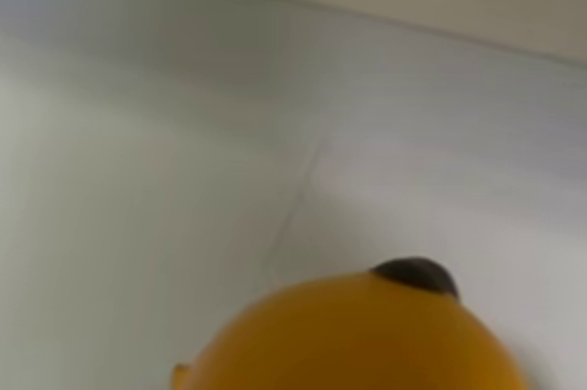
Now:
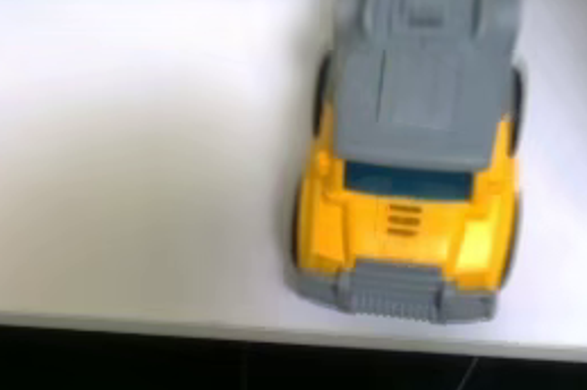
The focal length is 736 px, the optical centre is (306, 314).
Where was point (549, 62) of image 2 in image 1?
out of view
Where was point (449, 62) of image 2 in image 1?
out of view
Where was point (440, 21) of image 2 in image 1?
out of view
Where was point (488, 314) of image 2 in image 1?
out of view
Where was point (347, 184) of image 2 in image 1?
out of view
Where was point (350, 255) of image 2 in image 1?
out of view
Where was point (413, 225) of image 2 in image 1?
out of view
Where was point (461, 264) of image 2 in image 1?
out of view
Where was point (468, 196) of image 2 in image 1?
out of view
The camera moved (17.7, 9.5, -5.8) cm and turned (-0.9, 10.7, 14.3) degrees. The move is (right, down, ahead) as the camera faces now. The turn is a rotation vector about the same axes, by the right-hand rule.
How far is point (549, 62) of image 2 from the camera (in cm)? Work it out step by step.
Same point in image 1: out of view, so can't triangulate
Depth ≈ 25.4 cm
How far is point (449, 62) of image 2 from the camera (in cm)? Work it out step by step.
Same point in image 1: out of view, so can't triangulate
Depth ≈ 17.1 cm
